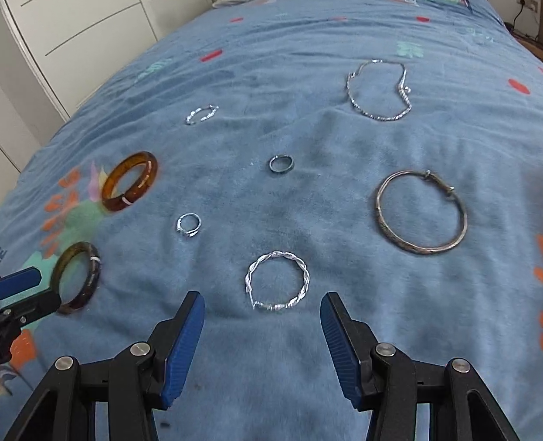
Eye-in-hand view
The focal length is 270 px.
Operator: Which is nearest the camera out of the point at (x=341, y=223) and the point at (x=409, y=266)?
Robot: When the point at (x=341, y=223) and the point at (x=409, y=266) are compared by distance to the camera, the closer is the point at (x=409, y=266).
Operator: which one is more distant the point at (x=276, y=292) or the point at (x=402, y=150)
Robot: From the camera's viewpoint, the farther of the point at (x=276, y=292) and the point at (x=402, y=150) is the point at (x=402, y=150).
Operator: what depth is the point at (x=115, y=298) at
Round it.
Robot: The z-distance from the camera to the point at (x=115, y=298) is 18 cm.
Operator: Guess how far the point at (x=384, y=107) is from the lens. Round it.
Robot: The z-distance from the camera to the point at (x=384, y=107) is 23 cm.
Operator: Tell me the distance between the point at (x=402, y=150) and the point at (x=115, y=298). Round it.
Robot: The point at (x=115, y=298) lies at a distance from the point at (x=402, y=150) of about 26 cm.
Operator: what depth is the point at (x=57, y=226) at
Round it.
Robot: From where the picture was taken, the point at (x=57, y=226) is about 26 cm away.
